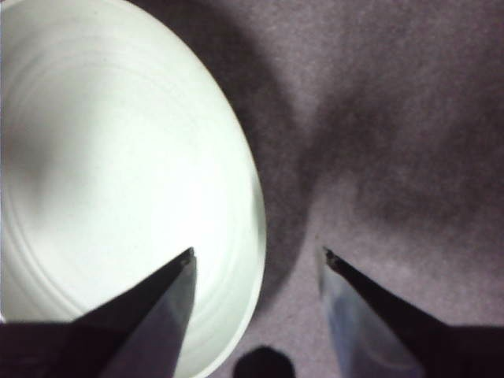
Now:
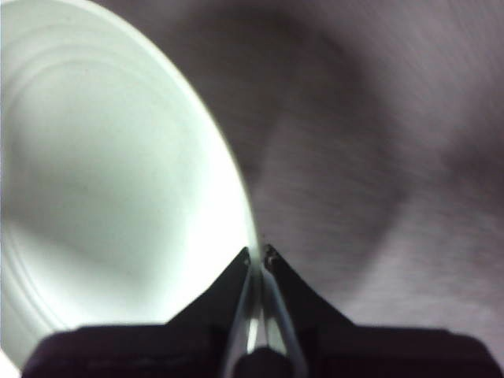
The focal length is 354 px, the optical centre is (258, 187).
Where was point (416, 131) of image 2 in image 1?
[306, 79]
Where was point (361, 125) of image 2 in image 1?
[246, 78]
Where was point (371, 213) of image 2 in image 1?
[270, 180]
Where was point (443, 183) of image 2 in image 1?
[340, 138]
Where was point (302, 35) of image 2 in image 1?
out of view
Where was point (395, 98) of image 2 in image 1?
[279, 42]
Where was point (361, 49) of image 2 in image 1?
out of view
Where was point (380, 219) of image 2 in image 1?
[280, 185]
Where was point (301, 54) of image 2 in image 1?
out of view
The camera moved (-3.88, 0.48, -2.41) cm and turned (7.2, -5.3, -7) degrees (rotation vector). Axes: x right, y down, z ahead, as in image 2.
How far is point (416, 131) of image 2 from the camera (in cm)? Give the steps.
Same point in image 1: (306, 79)
Lens distortion: small
Without the rotation = (306, 79) rotated by (-7.2, 5.3, 7) degrees = (348, 133)
Parallax in x = 348 − 416 = -68 px
Pixels from centre = 348 − 258 = 90 px
Depth = (focal length × move right − pixels from centre × move ahead) ÷ parallax = (354 × (-3.88) − 90 × (-2.41)) ÷ (-68) = (-1373.52 − (-216.9)) ÷ (-68) = -1156.62 ÷ (-68) = 17.0 cm
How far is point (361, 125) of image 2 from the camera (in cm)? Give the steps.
Same point in image 1: (246, 78)
Lens distortion: small
Without the rotation = (246, 78) rotated by (-7.2, 5.3, 7) degrees = (289, 126)
Parallax in x = 289 − 361 = -72 px
Pixels from centre = 289 − 258 = 31 px
Depth = (focal length × move right − pixels from centre × move ahead) ÷ parallax = (354 × (-3.88) − 31 × (-2.41)) ÷ (-72) = (-1373.52 − (-74.71)) ÷ (-72) = -1298.81 ÷ (-72) = 18.0 cm
